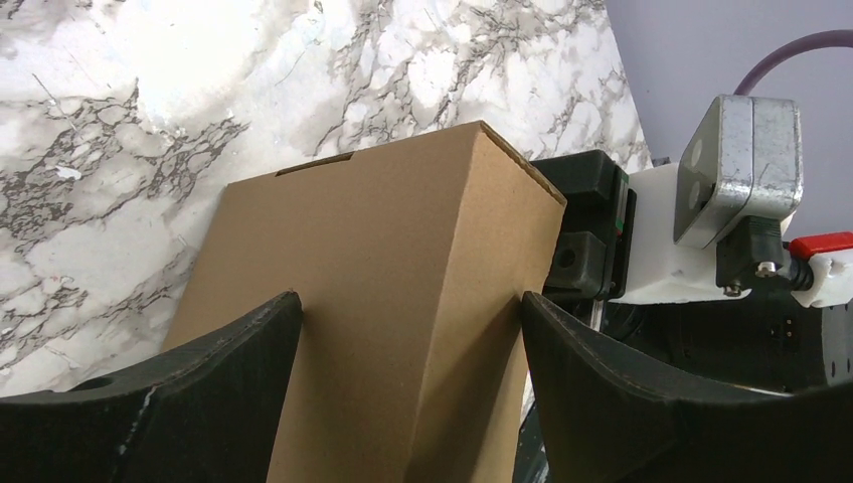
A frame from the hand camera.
Input: What's the spacing between the jaw tips and the cardboard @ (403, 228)? No need to be exact. Answer in a sentence.
Output: The gap between the jaw tips and the cardboard is about 1 inch.
